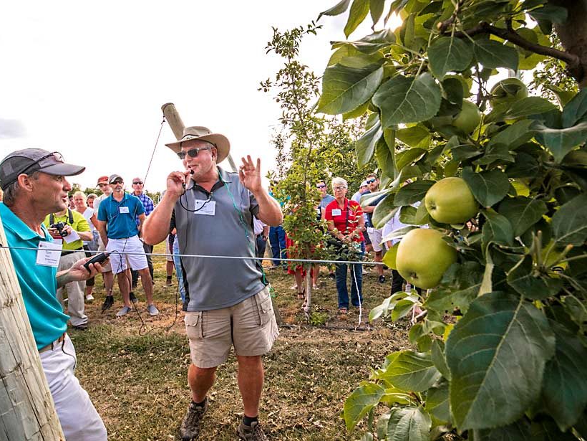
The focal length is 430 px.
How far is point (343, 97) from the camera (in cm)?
80.3
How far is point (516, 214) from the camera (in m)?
0.74
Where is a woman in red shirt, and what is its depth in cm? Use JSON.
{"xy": [349, 236], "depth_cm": 434.4}
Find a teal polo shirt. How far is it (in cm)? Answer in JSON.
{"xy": [34, 280], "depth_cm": 162.3}
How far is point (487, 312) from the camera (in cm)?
68.6
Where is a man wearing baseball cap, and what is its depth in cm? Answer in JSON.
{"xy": [125, 242], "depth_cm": 431.7}
